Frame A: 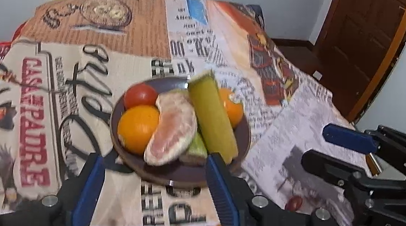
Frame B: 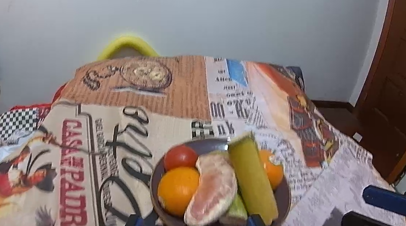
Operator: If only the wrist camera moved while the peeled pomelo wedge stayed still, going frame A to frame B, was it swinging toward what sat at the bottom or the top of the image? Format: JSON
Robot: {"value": "the top"}
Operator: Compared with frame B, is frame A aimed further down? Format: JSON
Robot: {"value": "yes"}
